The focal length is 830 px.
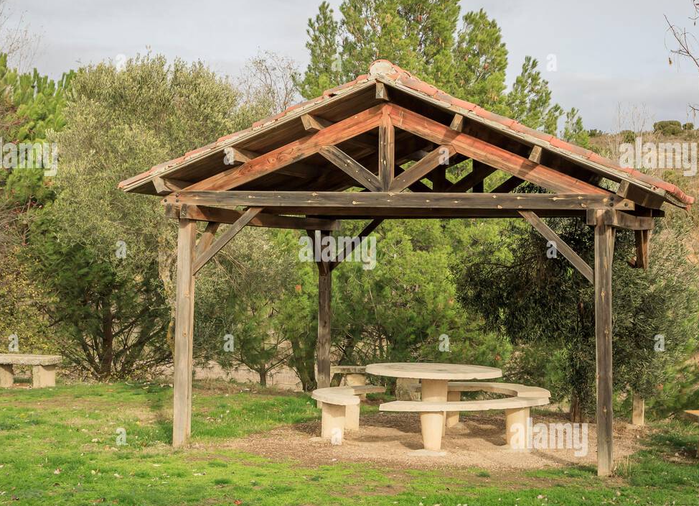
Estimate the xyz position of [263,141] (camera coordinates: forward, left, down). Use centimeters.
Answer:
(1016, 106, -137)

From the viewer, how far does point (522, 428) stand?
1070 cm

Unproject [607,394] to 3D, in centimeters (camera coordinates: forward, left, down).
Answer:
(913, -286, 157)

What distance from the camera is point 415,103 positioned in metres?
9.84

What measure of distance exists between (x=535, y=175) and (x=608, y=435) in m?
3.03

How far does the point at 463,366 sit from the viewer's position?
1158 centimetres

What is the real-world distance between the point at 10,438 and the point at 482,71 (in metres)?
13.5

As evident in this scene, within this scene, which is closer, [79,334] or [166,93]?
[166,93]

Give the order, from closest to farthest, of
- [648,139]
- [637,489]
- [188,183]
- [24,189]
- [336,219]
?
[637,489], [188,183], [336,219], [24,189], [648,139]

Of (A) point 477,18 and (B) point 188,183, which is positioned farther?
(A) point 477,18

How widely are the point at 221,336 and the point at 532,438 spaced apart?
8.76 meters

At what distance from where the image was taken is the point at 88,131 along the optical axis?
1650 cm

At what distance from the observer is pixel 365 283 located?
54.3ft

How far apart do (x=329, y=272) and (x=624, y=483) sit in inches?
244

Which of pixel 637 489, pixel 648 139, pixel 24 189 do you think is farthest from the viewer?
pixel 648 139

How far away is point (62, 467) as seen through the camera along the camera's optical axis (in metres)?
8.94

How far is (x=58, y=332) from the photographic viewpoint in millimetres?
19669

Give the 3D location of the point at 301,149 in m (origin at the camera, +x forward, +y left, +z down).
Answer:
(10.12, 0.58, -1.26)

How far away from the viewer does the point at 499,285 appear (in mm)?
12995

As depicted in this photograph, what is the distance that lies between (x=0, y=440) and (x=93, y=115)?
7.94 metres

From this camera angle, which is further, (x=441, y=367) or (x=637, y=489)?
(x=441, y=367)

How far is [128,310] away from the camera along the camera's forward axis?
772 inches

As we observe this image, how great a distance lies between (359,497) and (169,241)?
9.26 m
